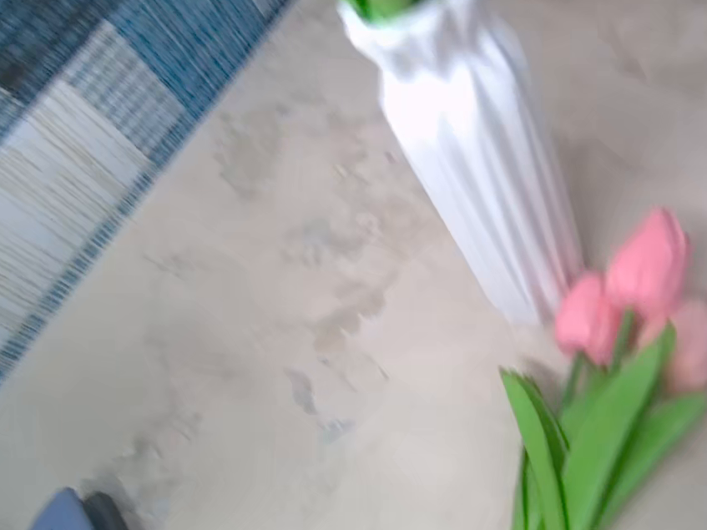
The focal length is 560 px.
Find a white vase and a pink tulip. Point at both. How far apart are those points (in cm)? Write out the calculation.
White vase: pixel (462, 109), depth ≈ 20.6 cm
Pink tulip: pixel (589, 318), depth ≈ 28.3 cm
Gap across the image ≈ 9.7 cm
Depth gap = 28.3 − 20.6 = 7.7 cm
Straight-line distance = √(gap across the image² + depth gap²) = √(9.7² + 7.7²) = 12.4 cm
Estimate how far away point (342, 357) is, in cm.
37.7
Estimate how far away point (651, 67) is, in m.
0.378
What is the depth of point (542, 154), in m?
0.239
